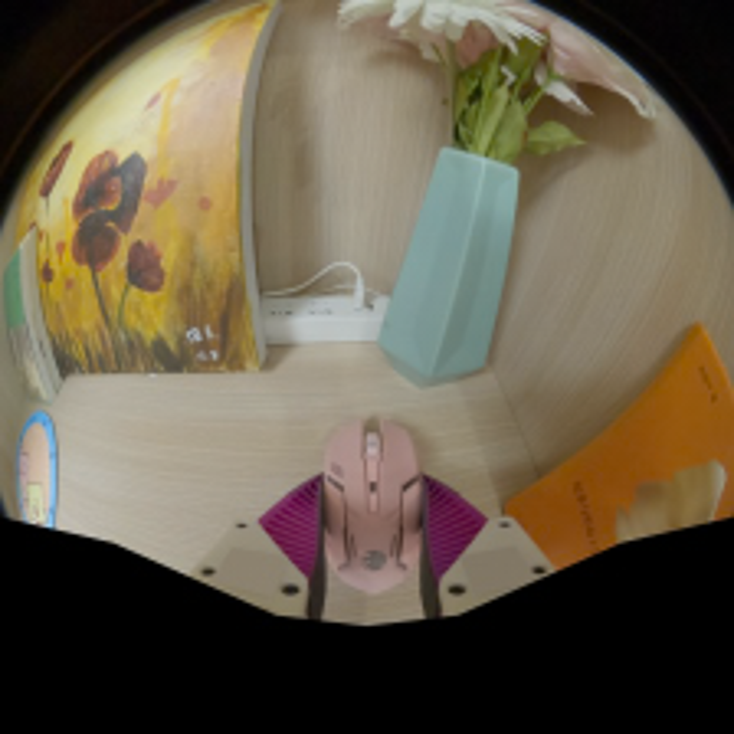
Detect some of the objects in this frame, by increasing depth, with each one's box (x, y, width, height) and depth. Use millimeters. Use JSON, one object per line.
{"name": "teal vase", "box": [380, 147, 138, 240], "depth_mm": 183}
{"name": "white power strip", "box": [262, 295, 128, 49], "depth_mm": 274}

